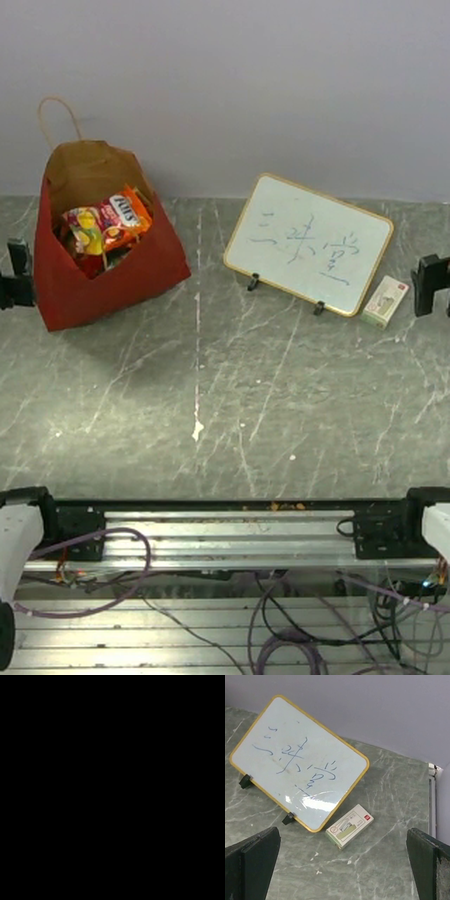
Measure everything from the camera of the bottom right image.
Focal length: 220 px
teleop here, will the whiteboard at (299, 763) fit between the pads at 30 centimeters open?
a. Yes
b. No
a
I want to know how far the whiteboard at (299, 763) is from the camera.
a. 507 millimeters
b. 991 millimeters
a
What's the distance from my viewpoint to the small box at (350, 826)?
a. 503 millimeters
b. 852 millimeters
a
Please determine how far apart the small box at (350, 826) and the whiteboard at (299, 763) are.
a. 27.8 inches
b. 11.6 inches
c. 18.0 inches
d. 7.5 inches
d
